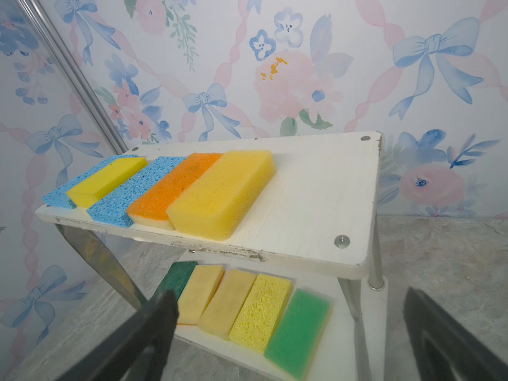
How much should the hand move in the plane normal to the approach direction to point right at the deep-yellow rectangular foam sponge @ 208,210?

left: 0.072 m; down: 0.048 m

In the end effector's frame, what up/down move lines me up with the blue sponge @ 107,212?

down: 0.087 m

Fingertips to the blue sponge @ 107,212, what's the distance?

0.285 m

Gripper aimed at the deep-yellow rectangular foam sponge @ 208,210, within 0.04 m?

no

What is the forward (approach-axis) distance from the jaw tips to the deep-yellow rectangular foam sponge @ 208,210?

0.120 m

